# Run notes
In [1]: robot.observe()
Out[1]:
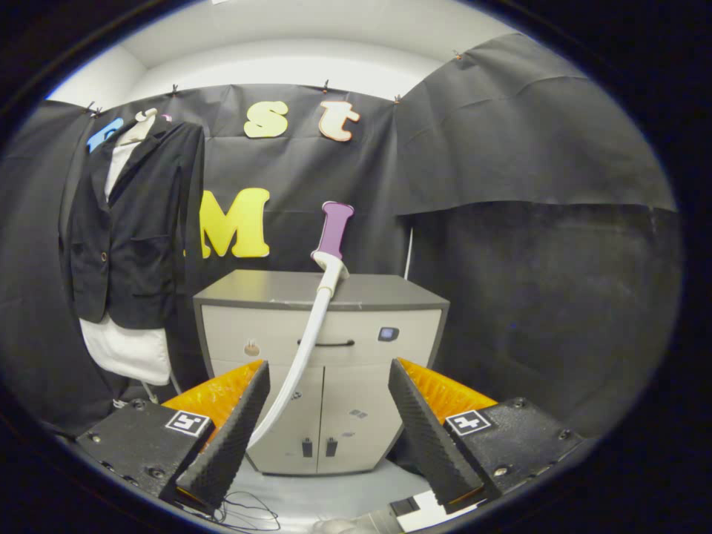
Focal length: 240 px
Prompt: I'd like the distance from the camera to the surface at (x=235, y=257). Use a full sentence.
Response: The photo places the surface at (x=235, y=257) at a depth of 863 millimeters.

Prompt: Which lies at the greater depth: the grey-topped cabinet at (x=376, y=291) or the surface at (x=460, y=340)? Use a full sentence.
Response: Looking at the grey-topped cabinet at (x=376, y=291) and the surface at (x=460, y=340), the one further back is the surface at (x=460, y=340).

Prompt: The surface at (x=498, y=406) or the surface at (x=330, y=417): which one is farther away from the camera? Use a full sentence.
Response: Of the surface at (x=498, y=406) and the surface at (x=330, y=417), the camera is farther from the surface at (x=330, y=417).

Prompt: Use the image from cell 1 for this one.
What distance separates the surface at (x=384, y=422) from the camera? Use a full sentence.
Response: The distance between the lens and the surface at (x=384, y=422) is 530 millimeters.

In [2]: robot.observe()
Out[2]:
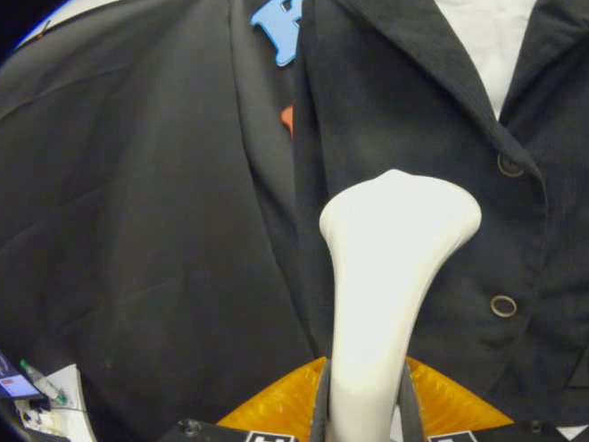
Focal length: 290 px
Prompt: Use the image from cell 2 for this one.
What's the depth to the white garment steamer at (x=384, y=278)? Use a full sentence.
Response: The white garment steamer at (x=384, y=278) is at a depth of 126 millimeters.

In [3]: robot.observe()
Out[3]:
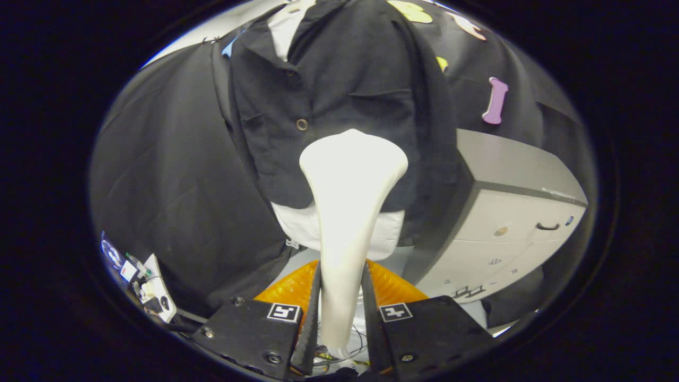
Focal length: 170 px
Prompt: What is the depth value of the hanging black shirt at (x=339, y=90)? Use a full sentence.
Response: From where the picture was taken, the hanging black shirt at (x=339, y=90) is about 206 millimeters away.

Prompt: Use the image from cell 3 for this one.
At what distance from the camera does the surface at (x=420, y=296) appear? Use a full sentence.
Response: Relative to the camera, the surface at (x=420, y=296) sits at a depth of 77 millimeters.

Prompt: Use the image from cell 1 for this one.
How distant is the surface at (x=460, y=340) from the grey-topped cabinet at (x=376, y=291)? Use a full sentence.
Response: The straight-line distance between the grey-topped cabinet at (x=376, y=291) and the surface at (x=460, y=340) is 370 millimeters.

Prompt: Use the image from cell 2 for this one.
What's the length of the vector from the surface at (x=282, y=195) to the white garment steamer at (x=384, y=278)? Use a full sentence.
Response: The surface at (x=282, y=195) and the white garment steamer at (x=384, y=278) are 712 millimeters apart.

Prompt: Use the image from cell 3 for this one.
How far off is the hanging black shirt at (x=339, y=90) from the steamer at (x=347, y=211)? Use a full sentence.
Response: From the steamer at (x=347, y=211) to the hanging black shirt at (x=339, y=90) it is 200 millimeters.

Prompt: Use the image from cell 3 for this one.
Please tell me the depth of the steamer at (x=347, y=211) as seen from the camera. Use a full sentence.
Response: The camera sees the steamer at (x=347, y=211) at a depth of 135 millimeters.

